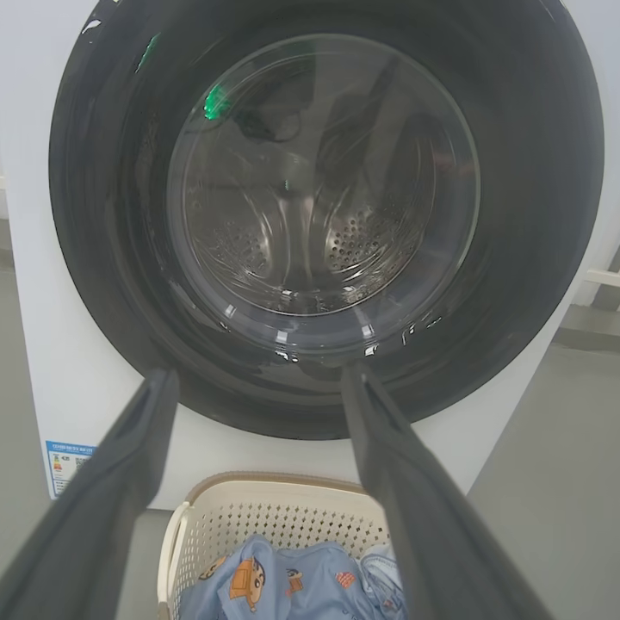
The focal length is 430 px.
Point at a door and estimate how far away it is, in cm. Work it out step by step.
Location: (108, 257)
Edge pixels: (54, 220), (593, 220)
Span in pixels = 593 − 54 = 539 px
Actual span ≈ 49.2 cm
Depth = focal length × actual span / span in pixels = 430 × 49.2 / 539 = 39.3 cm
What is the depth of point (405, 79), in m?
0.364
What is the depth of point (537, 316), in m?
0.421
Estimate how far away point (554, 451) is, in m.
0.924
